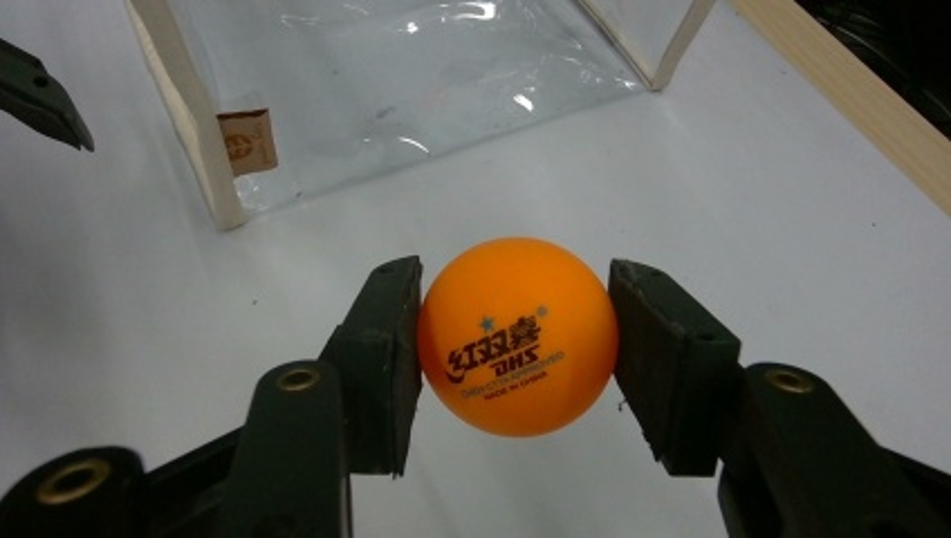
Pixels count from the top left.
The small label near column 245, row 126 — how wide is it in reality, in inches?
0.6 in.
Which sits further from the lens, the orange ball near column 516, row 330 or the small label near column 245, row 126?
The small label.
